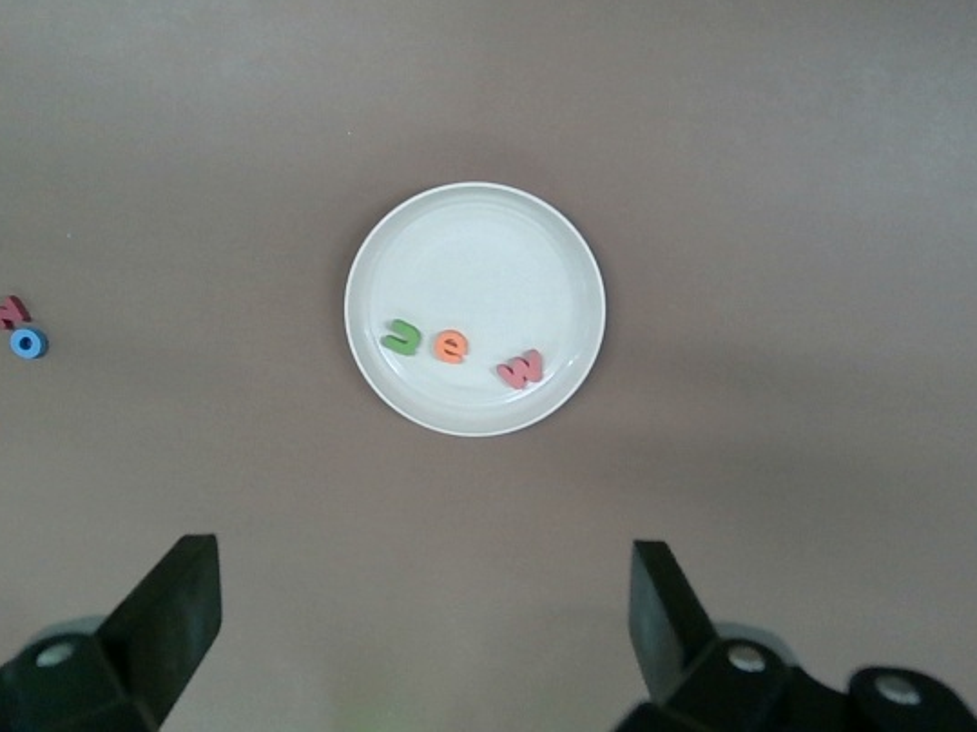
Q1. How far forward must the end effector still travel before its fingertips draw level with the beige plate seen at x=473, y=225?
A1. 384 millimeters

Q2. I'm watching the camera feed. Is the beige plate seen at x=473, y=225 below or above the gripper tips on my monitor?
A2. Above

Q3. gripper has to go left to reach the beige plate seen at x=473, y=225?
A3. Nope

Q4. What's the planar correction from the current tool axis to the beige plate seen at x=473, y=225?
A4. Right 12 millimeters, then up 73 millimeters

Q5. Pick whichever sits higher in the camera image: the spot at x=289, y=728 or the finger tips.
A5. The finger tips

